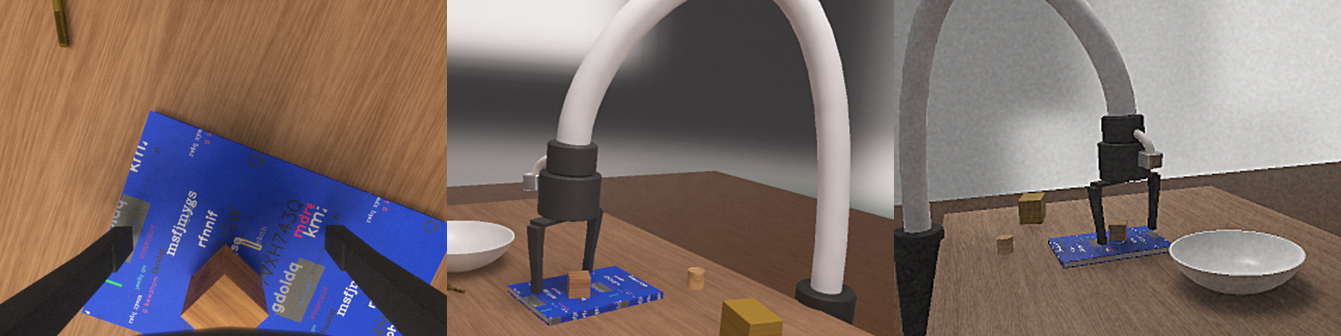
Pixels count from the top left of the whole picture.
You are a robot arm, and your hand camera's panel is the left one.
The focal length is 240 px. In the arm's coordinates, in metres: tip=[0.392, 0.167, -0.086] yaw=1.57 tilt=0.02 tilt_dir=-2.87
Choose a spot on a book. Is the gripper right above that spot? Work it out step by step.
Book: pixel (263, 225)
Where the gripper would land: (229, 229)
Gap right in the image: about 0.019 m
Gap up in the image: about 0.002 m
Image right, in the arm's axes = (cos(yaw), sin(yaw)) = (cos(1.57), sin(1.57)) = (0.001, 1.000)
Image up, in the arm's axes = (-sin(yaw), cos(yaw)) = (-1.000, 0.001)
Move = gap right * image right + gap up * image up = 0.019 * (0.001, 1.000) + 0.002 * (-1.000, 0.001) = (-0.002, 0.019) m
Goal = tip + move = (0.392, 0.167) + (-0.002, 0.019) = (0.390, 0.186) m
Length of the move = sqrt((-0.002)^2 + 0.019^2) = 0.019 m
Lined up (within 0.02 m)? 0.019 < 0.02, so yes
